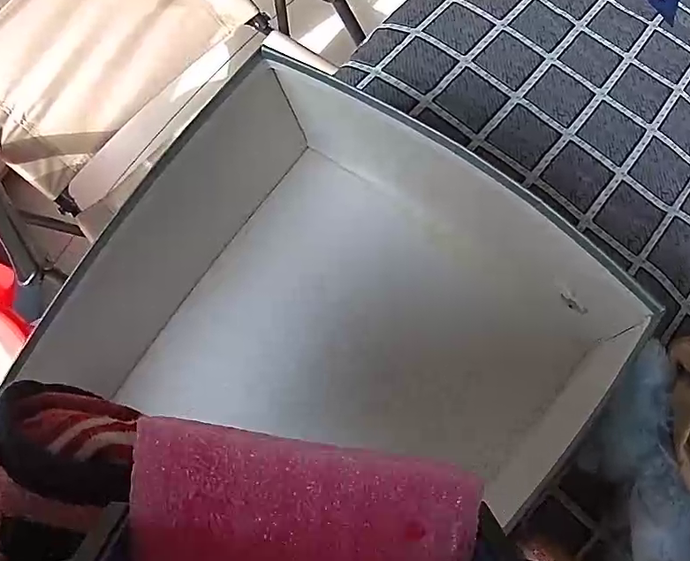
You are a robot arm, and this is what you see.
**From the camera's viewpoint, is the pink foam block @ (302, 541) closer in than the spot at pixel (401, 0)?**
yes

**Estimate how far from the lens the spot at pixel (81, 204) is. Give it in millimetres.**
Estimated at 729 millimetres.

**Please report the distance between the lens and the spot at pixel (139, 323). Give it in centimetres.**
I'd say 28.8 centimetres.

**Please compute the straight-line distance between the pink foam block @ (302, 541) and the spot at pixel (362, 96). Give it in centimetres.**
About 18.2 centimetres, straight-line.

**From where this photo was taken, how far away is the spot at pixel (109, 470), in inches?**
Somewhere near 5.6 inches.

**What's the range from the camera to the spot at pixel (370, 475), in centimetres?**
The depth is 10.0 centimetres.

